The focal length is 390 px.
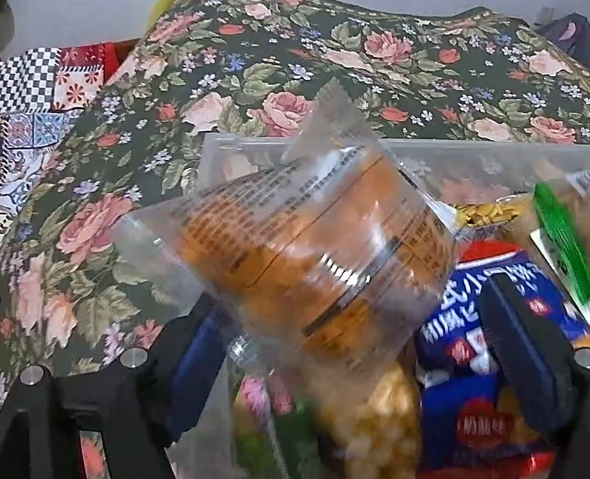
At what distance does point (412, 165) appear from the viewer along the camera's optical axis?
174 mm

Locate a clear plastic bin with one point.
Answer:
(426, 151)

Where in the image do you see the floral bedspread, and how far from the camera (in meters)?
(362, 53), 0.400 meters

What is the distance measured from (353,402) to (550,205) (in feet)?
0.423

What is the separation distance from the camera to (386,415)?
0.108m

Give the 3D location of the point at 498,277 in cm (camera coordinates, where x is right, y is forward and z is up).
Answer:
(5.6, 9.8, -1.2)

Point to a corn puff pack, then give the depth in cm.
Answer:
(381, 434), 10.6 cm

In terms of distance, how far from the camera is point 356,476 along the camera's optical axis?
0.101 metres

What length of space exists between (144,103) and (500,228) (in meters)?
0.314

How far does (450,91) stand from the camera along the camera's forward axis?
351 mm

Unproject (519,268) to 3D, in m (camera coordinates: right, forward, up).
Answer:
(0.084, 0.130, -0.014)

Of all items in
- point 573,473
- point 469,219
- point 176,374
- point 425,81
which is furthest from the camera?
point 425,81

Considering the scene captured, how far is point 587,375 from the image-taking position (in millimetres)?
61

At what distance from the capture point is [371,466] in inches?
4.02

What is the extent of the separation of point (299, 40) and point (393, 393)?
384mm

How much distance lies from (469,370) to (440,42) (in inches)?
17.36

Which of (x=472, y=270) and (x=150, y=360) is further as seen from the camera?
(x=472, y=270)

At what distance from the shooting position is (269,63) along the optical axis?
32.0 centimetres

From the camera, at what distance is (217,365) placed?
0.319 feet

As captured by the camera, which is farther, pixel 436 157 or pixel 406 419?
pixel 436 157
